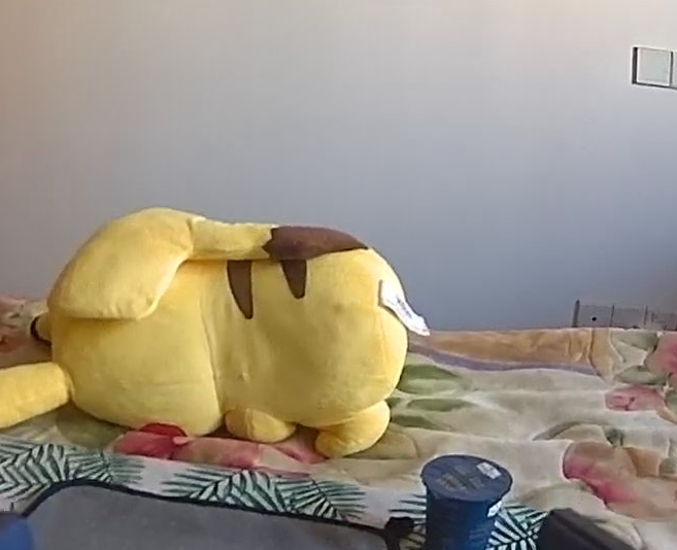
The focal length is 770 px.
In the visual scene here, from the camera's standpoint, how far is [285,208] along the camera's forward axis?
1771mm

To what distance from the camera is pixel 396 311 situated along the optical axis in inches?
29.52

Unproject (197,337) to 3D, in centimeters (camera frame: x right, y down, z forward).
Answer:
(-14.0, 6.1, 74.9)

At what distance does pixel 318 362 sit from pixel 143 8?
1.29 metres

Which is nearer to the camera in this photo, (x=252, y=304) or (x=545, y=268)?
(x=252, y=304)

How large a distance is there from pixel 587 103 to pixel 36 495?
4.591 feet

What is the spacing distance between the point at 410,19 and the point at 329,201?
45.6 cm

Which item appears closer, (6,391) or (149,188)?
(6,391)

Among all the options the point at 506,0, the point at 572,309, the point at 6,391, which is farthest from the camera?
the point at 572,309

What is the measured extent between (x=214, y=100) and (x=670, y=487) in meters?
1.36

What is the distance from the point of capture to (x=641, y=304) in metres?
1.67

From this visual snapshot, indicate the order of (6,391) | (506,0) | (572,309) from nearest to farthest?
(6,391)
(506,0)
(572,309)

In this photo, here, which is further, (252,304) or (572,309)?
(572,309)

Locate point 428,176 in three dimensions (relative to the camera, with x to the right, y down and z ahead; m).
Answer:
(0.201, -0.221, 1.695)

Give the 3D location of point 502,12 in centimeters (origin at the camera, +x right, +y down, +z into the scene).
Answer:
(36.0, -57.5, 157.6)

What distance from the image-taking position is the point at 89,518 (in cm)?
55.4

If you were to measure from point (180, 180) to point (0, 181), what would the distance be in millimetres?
524

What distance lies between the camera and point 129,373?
0.73m

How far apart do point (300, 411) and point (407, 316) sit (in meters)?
0.14

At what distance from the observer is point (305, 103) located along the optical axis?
170.2 centimetres

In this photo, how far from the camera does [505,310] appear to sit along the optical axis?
1.74m

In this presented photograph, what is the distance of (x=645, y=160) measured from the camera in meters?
1.60

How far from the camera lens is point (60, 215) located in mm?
1875
